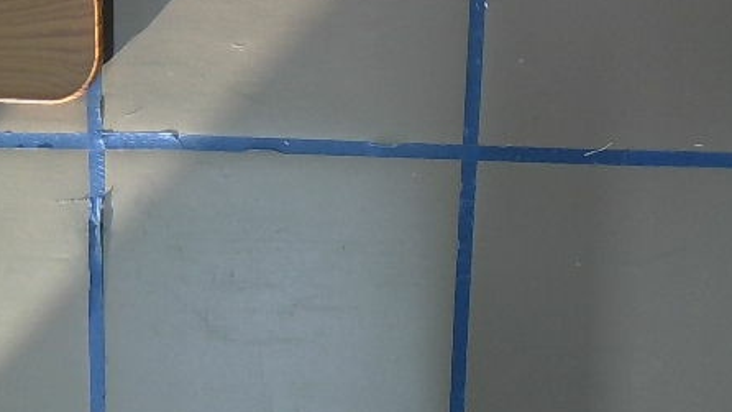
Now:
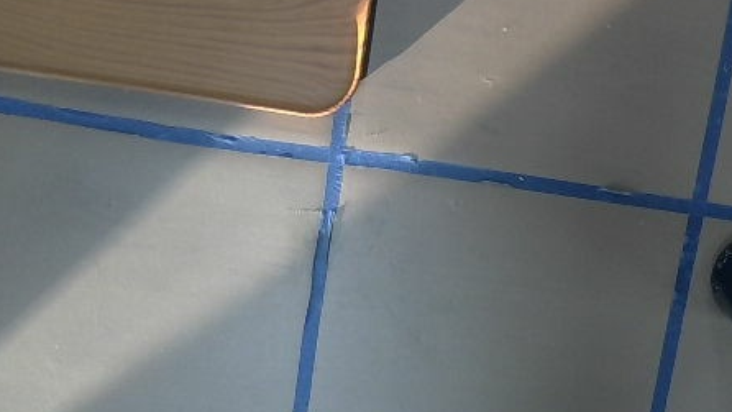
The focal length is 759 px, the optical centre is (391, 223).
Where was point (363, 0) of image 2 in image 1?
out of view
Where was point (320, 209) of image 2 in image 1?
[87, 197]
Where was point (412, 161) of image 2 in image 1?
[173, 137]
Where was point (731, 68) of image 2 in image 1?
[482, 4]
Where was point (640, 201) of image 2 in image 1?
[410, 152]
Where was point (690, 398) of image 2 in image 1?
[490, 348]
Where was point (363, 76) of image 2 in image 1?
[107, 55]
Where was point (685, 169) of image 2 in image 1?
[451, 115]
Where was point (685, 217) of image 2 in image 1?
[458, 163]
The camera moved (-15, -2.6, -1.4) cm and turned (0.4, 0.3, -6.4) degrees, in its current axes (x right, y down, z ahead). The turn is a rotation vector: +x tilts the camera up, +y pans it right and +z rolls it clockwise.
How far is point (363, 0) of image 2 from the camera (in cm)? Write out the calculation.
Same point in image 1: out of view, so can't triangulate
Depth by eye: about 48.4 cm
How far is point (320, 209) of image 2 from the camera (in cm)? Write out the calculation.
Same point in image 1: (87, 197)
Lens distortion: small
Without the rotation = (87, 197) rotated by (-0.4, -0.3, 6.4) degrees = (87, 168)
Parallax in x = 87 - 320 = -233 px
Pixels from centre = 87 - 391 = -304 px
Depth = (focal length * move right - pixels from centre * move ahead) / parallax = (759 * (-15) - (-304) * (-1.4)) / (-233) = (-11385 - 425.6) / (-233) = -11810.6 / (-233) = 50.7 cm
